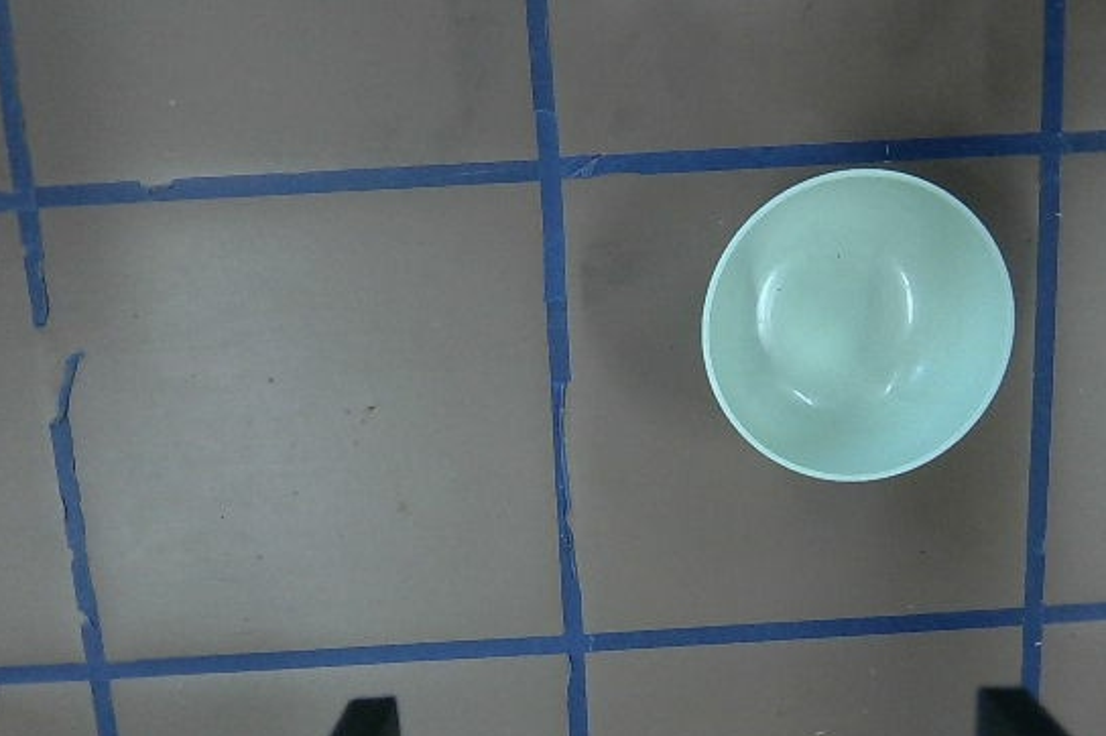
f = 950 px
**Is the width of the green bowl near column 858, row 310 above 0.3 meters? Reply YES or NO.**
NO

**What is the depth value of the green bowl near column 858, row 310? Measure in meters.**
Approximately 0.457 meters.

